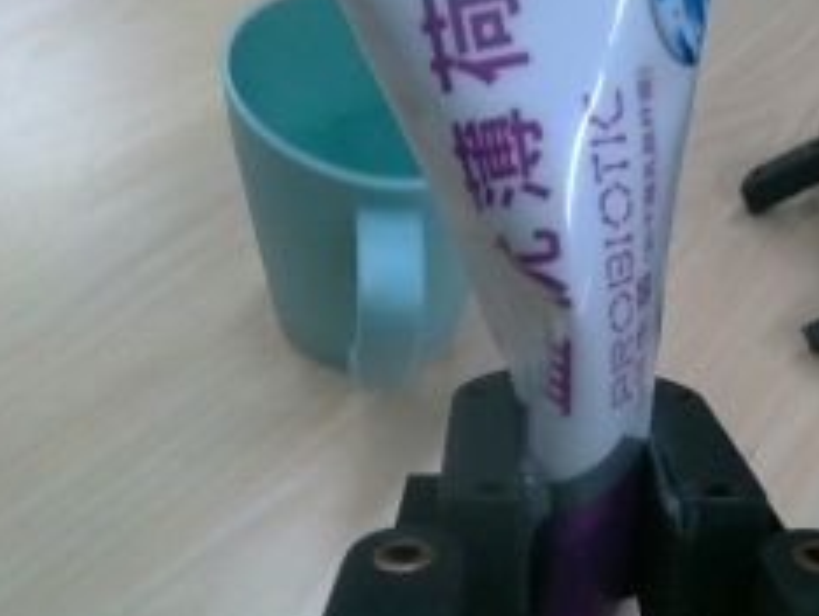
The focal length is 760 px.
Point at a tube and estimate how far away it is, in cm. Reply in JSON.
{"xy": [533, 64], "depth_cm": 6.6}
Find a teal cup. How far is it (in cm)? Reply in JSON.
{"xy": [369, 292], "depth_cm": 18.6}
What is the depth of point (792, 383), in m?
0.315
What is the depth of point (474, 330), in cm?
29.4
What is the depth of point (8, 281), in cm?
26.4
